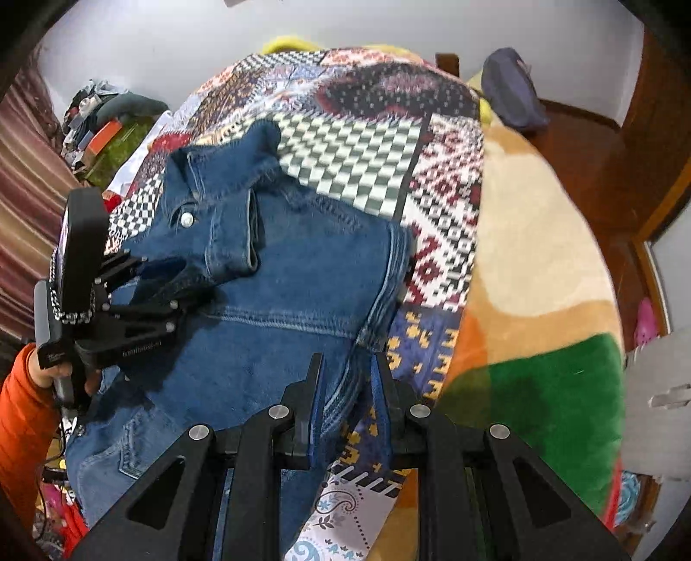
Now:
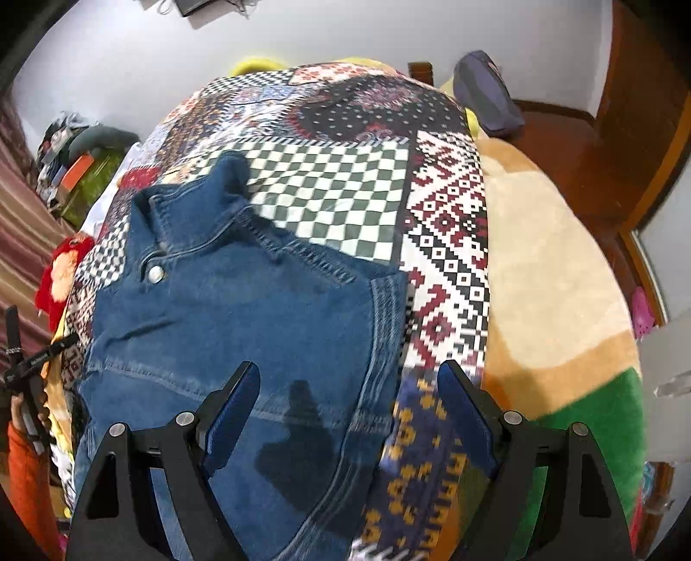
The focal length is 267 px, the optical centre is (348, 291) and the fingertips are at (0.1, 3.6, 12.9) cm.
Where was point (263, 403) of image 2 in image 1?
[286, 317]
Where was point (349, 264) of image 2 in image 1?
[359, 215]
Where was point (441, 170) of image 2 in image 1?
[446, 147]
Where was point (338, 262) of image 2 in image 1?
[350, 212]
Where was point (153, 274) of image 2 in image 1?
[184, 219]
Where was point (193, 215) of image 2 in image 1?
[226, 171]
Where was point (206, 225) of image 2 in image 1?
[237, 179]
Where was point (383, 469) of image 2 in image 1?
[371, 387]
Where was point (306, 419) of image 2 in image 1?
[321, 328]
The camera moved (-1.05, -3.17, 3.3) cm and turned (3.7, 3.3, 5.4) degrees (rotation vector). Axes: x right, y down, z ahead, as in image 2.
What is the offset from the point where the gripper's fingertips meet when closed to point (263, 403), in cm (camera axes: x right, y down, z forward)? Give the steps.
Same point in image 1: (286, 317)
Lens distortion: too large to triangulate
Depth by eye ≈ 15.3 cm
Right of the camera ≈ -5.4 cm
Down from the camera ≈ 7.2 cm
Offset = (right, down, depth) − fingertips = (-5.4, 7.2, 15.3) − (0.1, 3.6, 12.9) = (-5.5, 3.6, 2.4) cm
Between the fingers? no
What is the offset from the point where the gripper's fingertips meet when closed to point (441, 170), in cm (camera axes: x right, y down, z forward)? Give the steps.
Same point in image 1: (446, 147)
Lens distortion: too large to triangulate
Depth by eye ≈ 21.9 cm
Right of the camera ≈ 8.7 cm
Down from the camera ≈ -11.3 cm
Offset = (right, down, depth) − fingertips = (8.7, -11.3, 21.9) − (0.1, 3.6, 12.9) = (8.6, -14.9, 9.0) cm
Between the fingers? no
